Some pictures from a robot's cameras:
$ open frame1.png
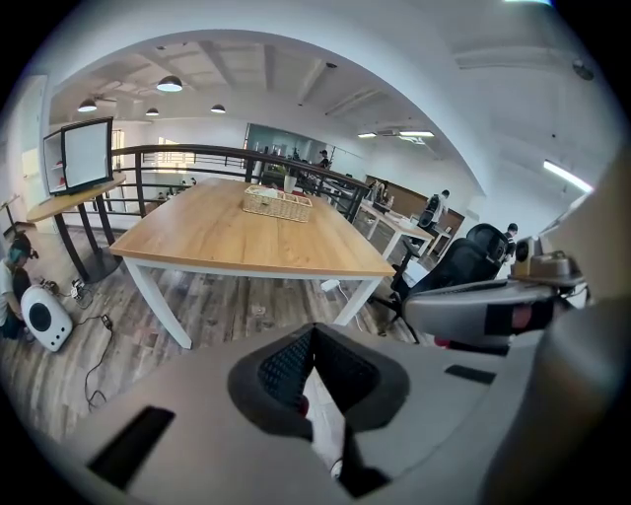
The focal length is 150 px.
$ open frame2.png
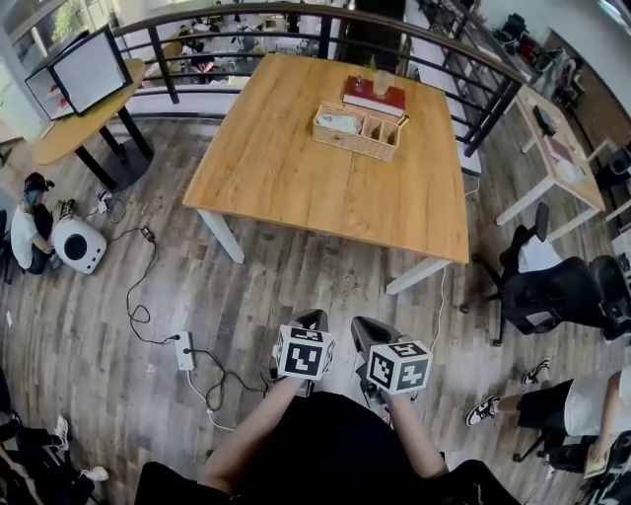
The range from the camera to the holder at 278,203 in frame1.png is 0.6 meters.
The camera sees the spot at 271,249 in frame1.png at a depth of 0.4 meters.
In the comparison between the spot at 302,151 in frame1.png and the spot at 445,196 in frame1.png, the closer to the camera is the spot at 445,196 in frame1.png.
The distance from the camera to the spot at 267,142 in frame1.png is 5.0 meters.
